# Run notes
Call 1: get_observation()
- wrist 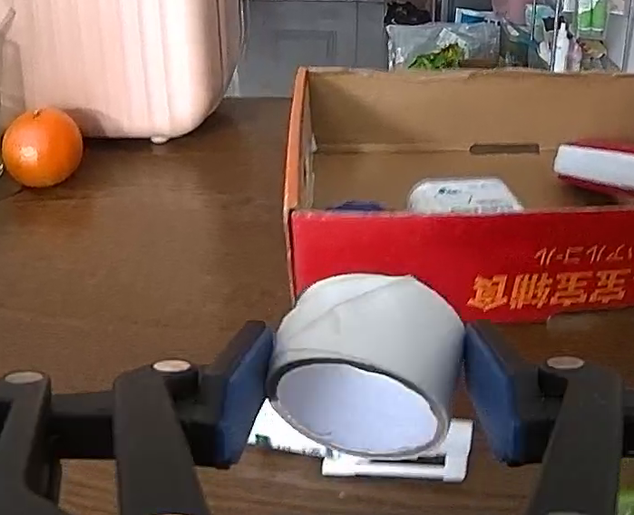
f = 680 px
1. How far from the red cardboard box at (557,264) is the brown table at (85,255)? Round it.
11 inches
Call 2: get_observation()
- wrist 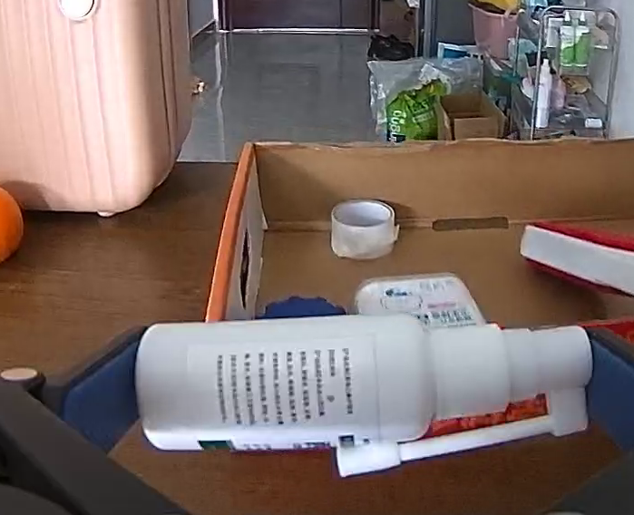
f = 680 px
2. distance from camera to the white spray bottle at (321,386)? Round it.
5 inches
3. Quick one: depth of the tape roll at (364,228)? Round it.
18 inches
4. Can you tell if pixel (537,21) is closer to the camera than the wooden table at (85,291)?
No
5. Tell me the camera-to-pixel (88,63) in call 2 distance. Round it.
18 inches
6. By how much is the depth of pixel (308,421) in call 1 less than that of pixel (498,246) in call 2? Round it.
13 inches
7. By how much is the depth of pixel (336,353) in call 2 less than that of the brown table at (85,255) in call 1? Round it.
11 inches
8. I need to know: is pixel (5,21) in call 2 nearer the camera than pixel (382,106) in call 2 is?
Yes
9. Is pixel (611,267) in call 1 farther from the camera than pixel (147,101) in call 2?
No
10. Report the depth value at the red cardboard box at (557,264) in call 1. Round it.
13 inches
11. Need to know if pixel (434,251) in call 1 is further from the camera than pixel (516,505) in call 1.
Yes
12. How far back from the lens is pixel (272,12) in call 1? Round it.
167 inches
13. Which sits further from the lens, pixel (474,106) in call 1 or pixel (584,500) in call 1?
Pixel (474,106) in call 1
